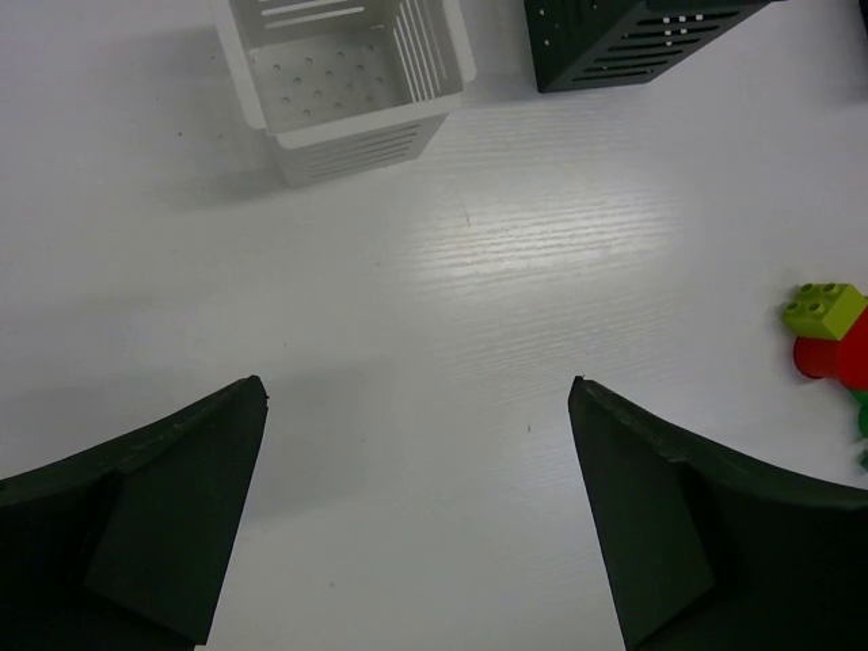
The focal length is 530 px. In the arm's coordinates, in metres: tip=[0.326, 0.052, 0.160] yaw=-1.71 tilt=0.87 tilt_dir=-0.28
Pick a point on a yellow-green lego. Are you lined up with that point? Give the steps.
Yellow-green lego: pixel (821, 311)
Where the gripper would land if lowered straight down: (381, 355)
Gap right in the picture ≈ 0.271 m
Gap up in the picture ≈ 0.023 m
Picture right, in the arm's axes = (cos(yaw), sin(yaw)) = (cos(-1.71), sin(-1.71)) = (-0.139, -0.990)
Picture up, in the arm's axes = (-sin(yaw), cos(yaw)) = (0.990, -0.139)
Move = gap right × picture right + gap up × picture up = 0.271 × (-0.139, -0.990) + 0.023 × (0.990, -0.139) = (-0.015, -0.271) m
New position = tip + move = (0.326, 0.052) + (-0.015, -0.271) = (0.311, -0.219) m
Length of the move = √((-0.015)² + (-0.271)²) = 0.271 m
Lined up (within 0.02 m)? 0.271 ≥ 0.02, so no
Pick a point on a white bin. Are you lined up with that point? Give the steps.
White bin: pixel (350, 82)
Where the gripper would land if lowered straight down: (381, 355)
Gap right in the picture ≈ -0.017 m
Gap up in the picture ≈ 0.149 m
Picture right, in the arm's axes = (cos(yaw), sin(yaw)) = (cos(-1.71), sin(-1.71)) = (-0.139, -0.990)
Picture up, in the arm's axes = (-sin(yaw), cos(yaw)) = (0.990, -0.139)
Move = gap right × picture right + gap up × picture up = -0.017 × (-0.139, -0.990) + 0.149 × (0.990, -0.139) = (0.150, -0.004) m
New position = tip + move = (0.326, 0.052) + (0.150, -0.004) = (0.476, 0.048) m
Length of the move = √(0.150² + (-0.004)²) = 0.150 m
Lined up (within 0.02 m)? 0.150 ≥ 0.02, so no
